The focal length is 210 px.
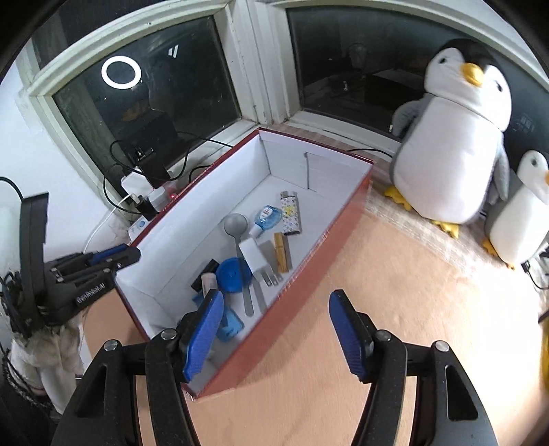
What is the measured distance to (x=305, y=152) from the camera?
287 millimetres

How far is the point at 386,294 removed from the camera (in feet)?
0.792

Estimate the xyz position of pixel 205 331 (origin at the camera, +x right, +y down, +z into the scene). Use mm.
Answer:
(-31, 42, 83)

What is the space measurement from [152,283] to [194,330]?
9.79 inches

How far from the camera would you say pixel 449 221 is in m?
0.256

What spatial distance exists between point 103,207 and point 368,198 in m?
0.471

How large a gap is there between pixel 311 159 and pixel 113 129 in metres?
0.368

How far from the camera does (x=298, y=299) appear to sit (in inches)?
8.46

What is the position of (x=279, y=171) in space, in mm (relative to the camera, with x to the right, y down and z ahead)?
(7, -116, 363)

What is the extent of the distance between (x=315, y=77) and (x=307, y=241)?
1.270 feet

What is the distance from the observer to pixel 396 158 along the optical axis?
29.2cm

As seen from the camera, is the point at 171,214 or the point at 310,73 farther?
the point at 310,73

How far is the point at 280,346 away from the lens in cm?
23.1

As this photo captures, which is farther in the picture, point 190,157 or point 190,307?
point 190,157

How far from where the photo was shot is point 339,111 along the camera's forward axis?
419mm

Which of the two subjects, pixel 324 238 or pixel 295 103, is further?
pixel 295 103

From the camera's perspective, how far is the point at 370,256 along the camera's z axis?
274 mm

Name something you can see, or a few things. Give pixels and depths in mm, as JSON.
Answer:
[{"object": "grey spoon", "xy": [237, 226], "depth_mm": 322}, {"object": "white charger plug", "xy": [252, 256], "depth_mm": 261}, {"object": "patterned lighter", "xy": [290, 213], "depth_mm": 327}, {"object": "wooden clothespin", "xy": [280, 252], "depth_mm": 284}, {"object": "blue correction tape", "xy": [231, 326], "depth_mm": 245}, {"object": "blue round lid", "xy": [232, 273], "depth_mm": 277}]
